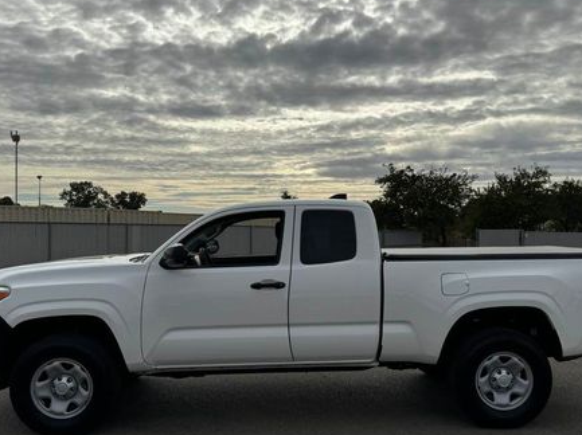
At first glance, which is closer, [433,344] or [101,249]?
[433,344]

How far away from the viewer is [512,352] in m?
5.42

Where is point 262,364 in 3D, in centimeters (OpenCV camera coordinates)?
(-23, 119, 543)

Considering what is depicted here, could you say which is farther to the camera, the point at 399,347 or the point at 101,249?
the point at 101,249

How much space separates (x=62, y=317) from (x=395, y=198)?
44.1 meters

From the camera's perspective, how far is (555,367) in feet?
25.6

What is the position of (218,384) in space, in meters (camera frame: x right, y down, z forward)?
(-0.76, 1.74, 7.02)

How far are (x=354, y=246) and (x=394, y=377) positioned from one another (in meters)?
2.35

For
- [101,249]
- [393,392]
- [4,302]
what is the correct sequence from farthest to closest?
[101,249]
[393,392]
[4,302]

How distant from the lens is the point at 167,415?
5.93 metres

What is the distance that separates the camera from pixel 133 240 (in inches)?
1168

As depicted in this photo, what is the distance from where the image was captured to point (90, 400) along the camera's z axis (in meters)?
5.27

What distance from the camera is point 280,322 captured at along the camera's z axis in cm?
539

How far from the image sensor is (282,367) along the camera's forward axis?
5473 millimetres

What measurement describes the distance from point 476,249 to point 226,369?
2644mm

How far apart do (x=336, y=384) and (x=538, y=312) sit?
2.31m

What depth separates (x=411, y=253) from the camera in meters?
5.92

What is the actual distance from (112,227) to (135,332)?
24334 millimetres

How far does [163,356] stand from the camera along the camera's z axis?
5.35 m

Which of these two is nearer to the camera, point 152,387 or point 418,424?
point 418,424

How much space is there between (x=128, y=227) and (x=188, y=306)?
24701mm

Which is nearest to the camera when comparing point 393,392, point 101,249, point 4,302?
point 4,302

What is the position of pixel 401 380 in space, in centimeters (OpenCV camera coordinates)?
(117, 174, 714)
